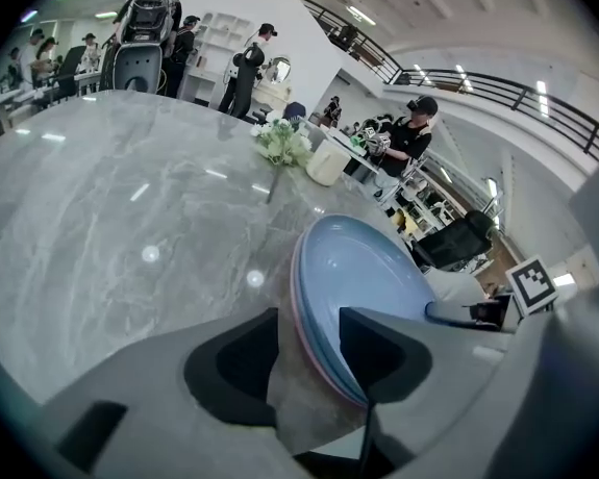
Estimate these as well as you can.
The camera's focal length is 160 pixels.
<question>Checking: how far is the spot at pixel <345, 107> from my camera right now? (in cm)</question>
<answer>Around 418.1 centimeters.</answer>
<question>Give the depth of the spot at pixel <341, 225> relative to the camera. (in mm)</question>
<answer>Roughly 218 millimeters.</answer>
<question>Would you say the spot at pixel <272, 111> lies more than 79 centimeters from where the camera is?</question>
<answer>No</answer>
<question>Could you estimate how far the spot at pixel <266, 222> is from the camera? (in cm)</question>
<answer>20.5 centimeters from the camera.</answer>
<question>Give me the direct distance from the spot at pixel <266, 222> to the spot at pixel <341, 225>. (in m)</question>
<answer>Around 0.105 meters.</answer>
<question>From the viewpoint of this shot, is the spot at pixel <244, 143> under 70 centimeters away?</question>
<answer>Yes</answer>
